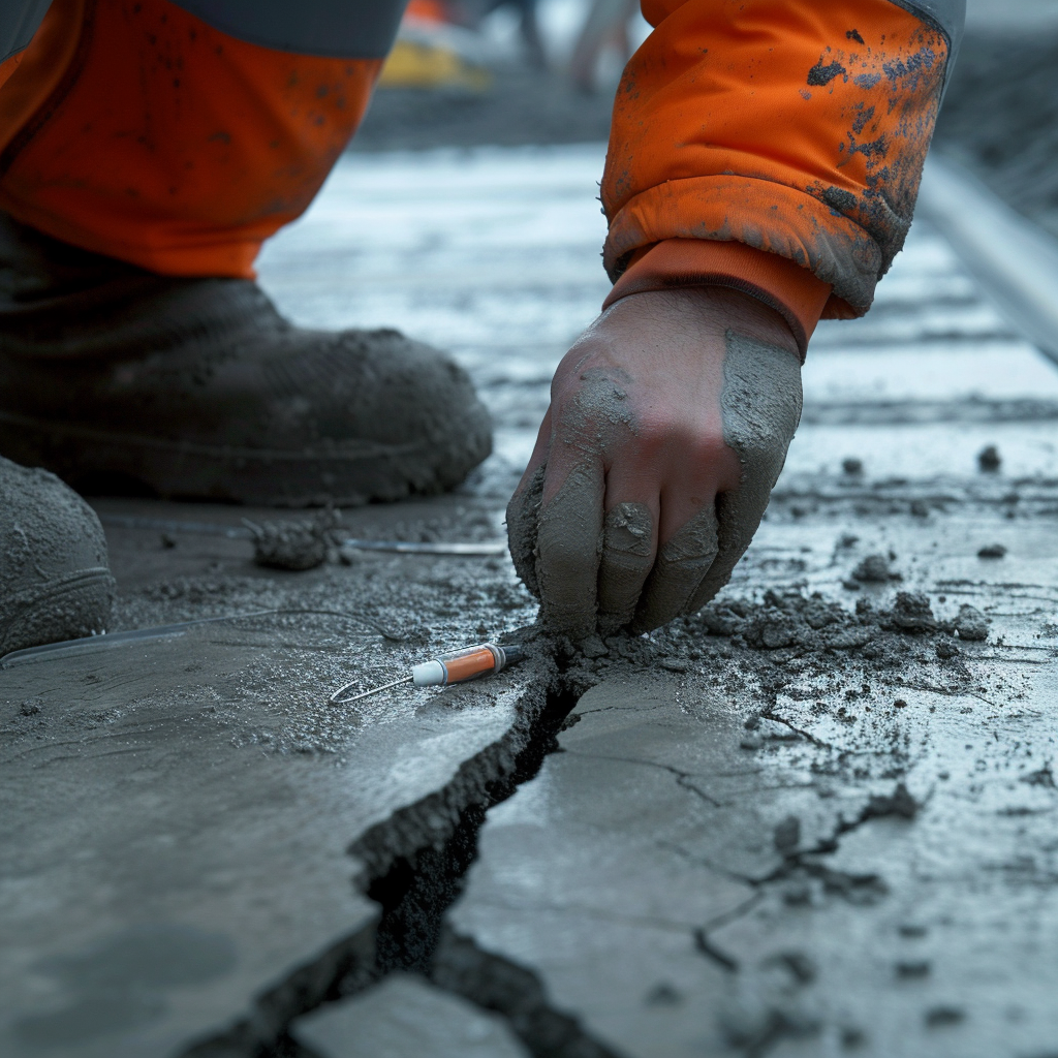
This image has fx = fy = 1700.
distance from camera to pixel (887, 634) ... 66.6 cm.
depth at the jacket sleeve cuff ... 63.6 cm.
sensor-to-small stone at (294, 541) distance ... 78.2 cm.
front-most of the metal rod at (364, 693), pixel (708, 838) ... Pixel (708, 838).
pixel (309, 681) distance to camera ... 64.0 cm.
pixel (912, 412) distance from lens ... 101.0 cm.
